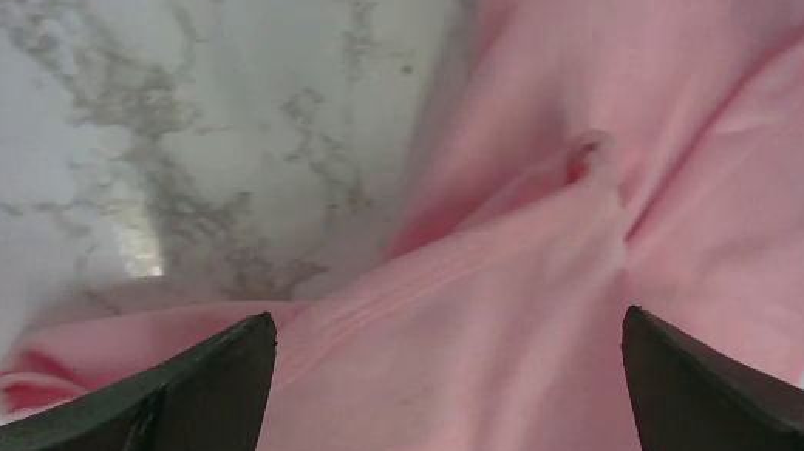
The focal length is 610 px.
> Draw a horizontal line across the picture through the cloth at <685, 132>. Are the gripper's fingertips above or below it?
below
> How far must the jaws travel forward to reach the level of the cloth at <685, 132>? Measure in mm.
103 mm
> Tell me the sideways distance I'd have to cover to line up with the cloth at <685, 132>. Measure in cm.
right 9.2 cm
